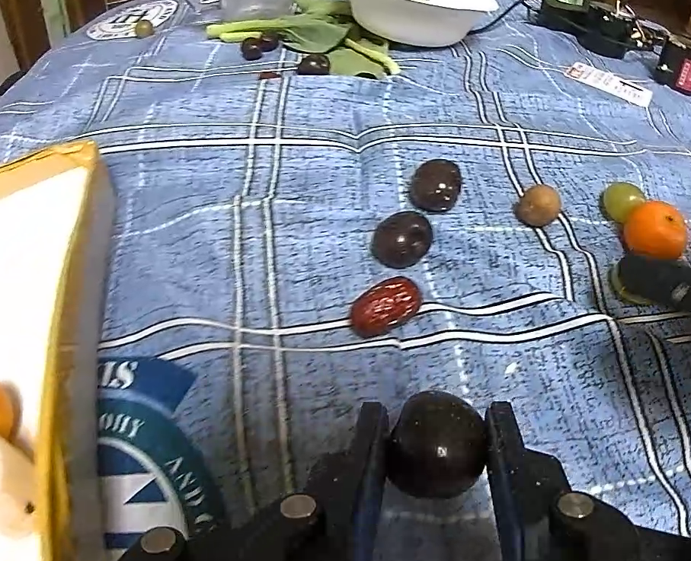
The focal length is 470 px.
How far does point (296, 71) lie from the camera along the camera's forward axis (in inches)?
13.38

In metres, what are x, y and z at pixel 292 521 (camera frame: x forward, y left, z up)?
(0.075, 0.011, -0.042)

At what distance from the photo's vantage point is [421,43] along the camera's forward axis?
14.60 inches

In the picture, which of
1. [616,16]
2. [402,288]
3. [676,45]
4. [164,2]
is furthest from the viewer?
[164,2]

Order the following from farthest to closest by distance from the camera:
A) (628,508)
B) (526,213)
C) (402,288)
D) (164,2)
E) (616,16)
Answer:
(164,2) > (616,16) > (526,213) > (402,288) > (628,508)

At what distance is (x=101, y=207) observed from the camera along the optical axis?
215mm

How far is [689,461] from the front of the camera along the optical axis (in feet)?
0.443

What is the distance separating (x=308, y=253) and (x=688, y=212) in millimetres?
234

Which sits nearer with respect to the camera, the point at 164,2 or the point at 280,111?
the point at 280,111

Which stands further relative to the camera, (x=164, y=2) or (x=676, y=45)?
(x=164, y=2)

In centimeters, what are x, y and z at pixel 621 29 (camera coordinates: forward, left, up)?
(39.0, -28.4, 28.1)

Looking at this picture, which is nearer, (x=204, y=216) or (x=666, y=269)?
(x=666, y=269)

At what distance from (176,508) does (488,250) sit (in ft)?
0.558

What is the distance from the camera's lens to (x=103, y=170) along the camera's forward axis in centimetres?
22.7

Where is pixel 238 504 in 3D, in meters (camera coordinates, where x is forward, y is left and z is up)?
(0.139, 0.038, -0.072)

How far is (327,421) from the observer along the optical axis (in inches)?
6.03

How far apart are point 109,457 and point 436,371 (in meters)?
0.131

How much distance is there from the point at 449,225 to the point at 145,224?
15.8 centimetres

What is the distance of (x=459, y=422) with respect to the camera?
0.366 feet

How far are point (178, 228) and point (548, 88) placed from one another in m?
0.307

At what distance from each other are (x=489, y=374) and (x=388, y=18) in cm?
31.7

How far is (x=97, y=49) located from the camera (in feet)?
1.412

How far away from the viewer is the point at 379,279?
8.07 inches
